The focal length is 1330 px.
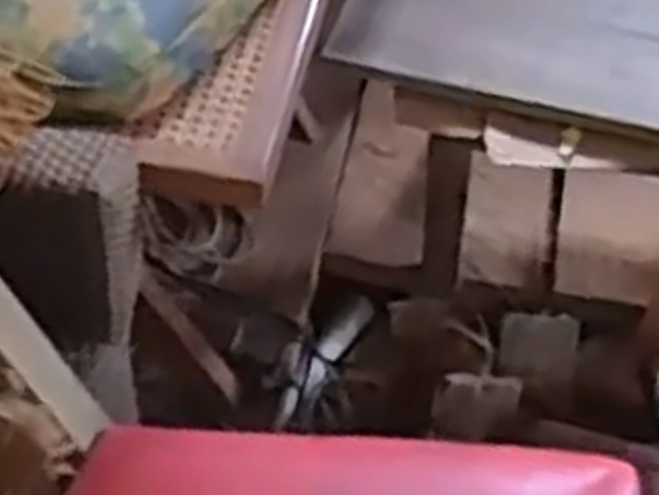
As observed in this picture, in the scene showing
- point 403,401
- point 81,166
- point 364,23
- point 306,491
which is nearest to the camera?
point 306,491

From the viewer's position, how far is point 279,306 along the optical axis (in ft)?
5.516

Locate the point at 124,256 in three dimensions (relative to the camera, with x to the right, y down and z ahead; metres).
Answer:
(-0.186, 0.009, 1.221)

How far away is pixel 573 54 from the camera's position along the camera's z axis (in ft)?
4.649

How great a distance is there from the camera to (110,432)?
1117mm

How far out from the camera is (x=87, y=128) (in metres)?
1.226

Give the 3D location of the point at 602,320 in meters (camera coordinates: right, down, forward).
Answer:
(0.348, 0.094, 1.688)

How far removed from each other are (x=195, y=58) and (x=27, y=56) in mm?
167

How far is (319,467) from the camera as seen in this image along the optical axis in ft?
3.463

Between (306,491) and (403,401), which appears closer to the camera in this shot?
(306,491)

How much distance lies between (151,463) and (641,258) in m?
0.817

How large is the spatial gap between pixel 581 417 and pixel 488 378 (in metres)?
0.123

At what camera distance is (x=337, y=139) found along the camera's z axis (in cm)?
181.0

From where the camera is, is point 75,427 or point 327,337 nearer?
point 75,427

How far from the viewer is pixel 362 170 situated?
5.862 ft

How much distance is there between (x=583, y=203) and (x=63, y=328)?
773 millimetres

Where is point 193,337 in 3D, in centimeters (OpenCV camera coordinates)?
(-15.1, 9.9, 147.8)

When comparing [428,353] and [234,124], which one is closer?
[234,124]

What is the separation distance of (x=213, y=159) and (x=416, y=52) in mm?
296

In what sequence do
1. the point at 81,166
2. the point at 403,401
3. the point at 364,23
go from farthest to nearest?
the point at 403,401, the point at 364,23, the point at 81,166

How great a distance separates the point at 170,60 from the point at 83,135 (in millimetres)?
119

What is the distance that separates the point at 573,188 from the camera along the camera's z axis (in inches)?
68.26

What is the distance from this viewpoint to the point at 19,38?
1.224 metres
